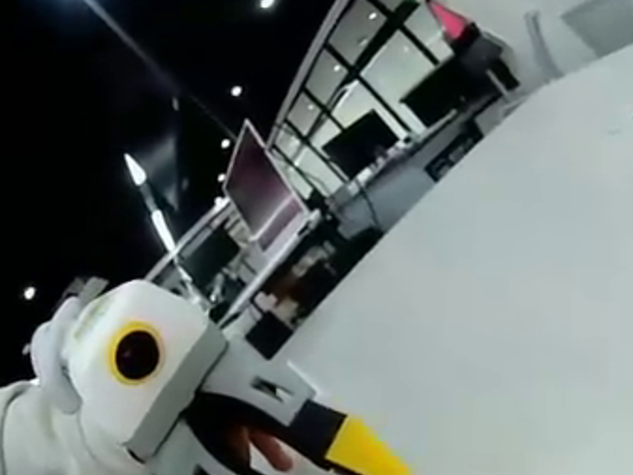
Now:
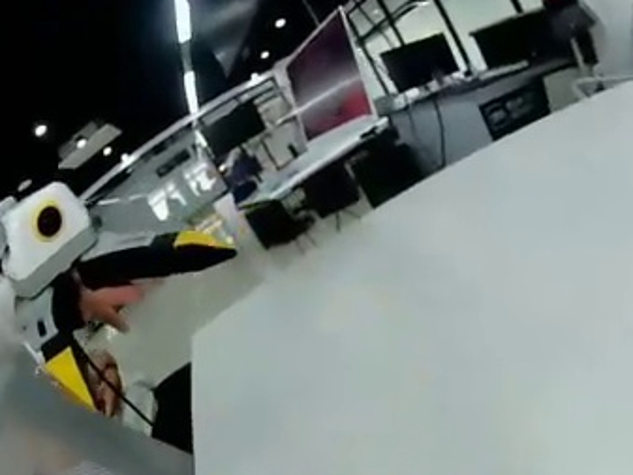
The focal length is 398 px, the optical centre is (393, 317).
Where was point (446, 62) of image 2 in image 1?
[383, 136]
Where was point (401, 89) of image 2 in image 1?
[351, 175]
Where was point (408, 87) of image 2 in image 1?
[358, 171]
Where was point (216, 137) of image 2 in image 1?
[198, 269]
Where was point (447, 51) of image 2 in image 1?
[383, 124]
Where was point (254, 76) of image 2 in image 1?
[218, 200]
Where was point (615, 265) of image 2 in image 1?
[507, 264]
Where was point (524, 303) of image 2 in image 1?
[432, 330]
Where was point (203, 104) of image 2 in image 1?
[179, 239]
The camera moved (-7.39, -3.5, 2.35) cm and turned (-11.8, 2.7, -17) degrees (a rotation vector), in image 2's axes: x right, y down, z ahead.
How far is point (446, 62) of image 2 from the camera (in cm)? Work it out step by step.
Same point in image 1: (383, 136)
Lens distortion: too large to triangulate
Estimated depth ≈ 216.8 cm
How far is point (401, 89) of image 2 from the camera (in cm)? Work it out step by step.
Same point in image 1: (351, 175)
Lens distortion: too large to triangulate
Estimated depth ≈ 218.9 cm
